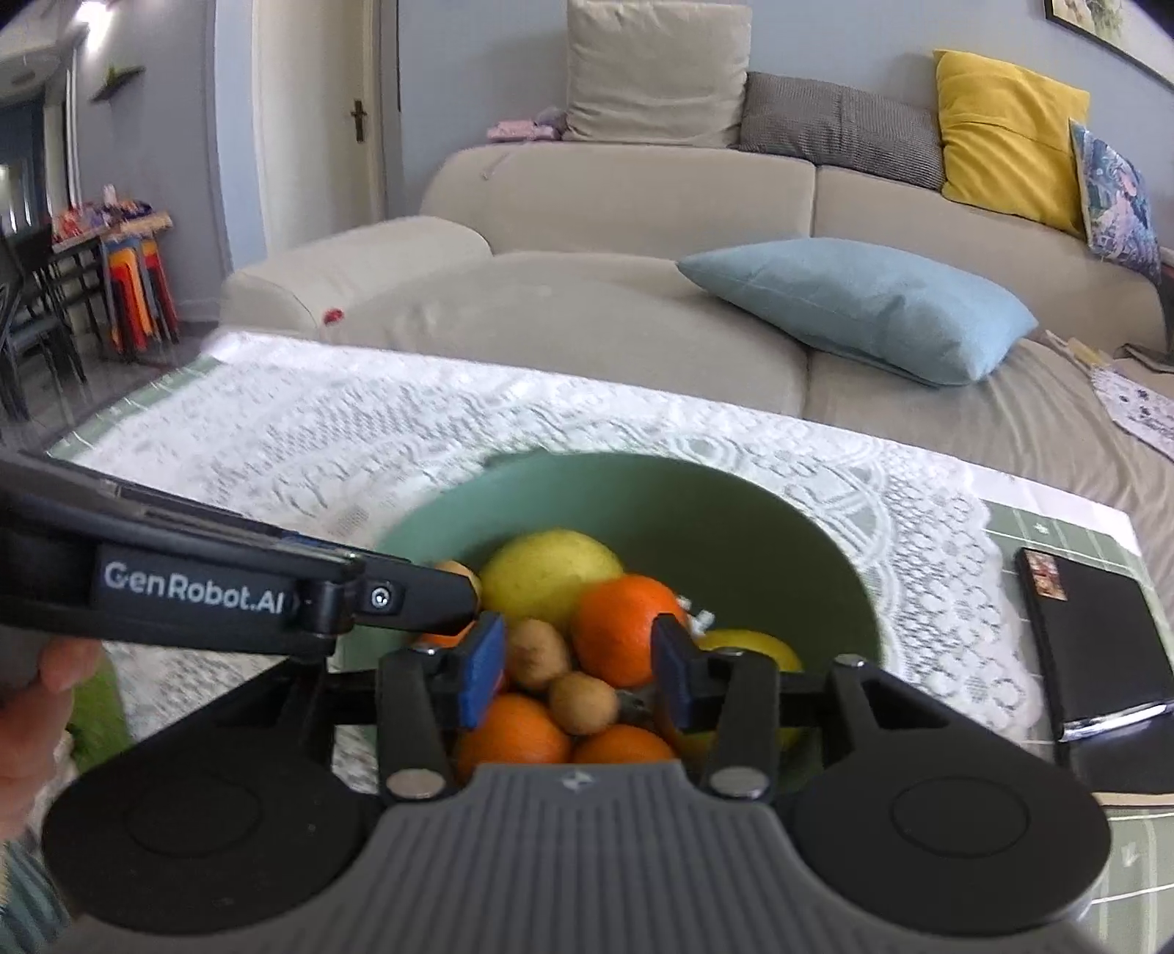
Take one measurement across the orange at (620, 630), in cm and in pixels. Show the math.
Real size ≈ 4.3 cm
Opposite edges: (592, 675), (654, 579)
Apparent size = √((654 - 592)² + (675 - 579)²) = 114 px
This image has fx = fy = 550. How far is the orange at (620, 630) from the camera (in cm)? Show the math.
Distance from the camera = focal length × real size / apparent size = 550 × 4.3 / 114 = 20.7 cm
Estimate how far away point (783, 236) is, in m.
1.012
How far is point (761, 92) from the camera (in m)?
0.966
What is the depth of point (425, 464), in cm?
41.3
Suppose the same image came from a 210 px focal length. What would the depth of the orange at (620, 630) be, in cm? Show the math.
Distance from the camera = focal length × real size / apparent size = 210 × 4.3 / 114 = 7.9 cm
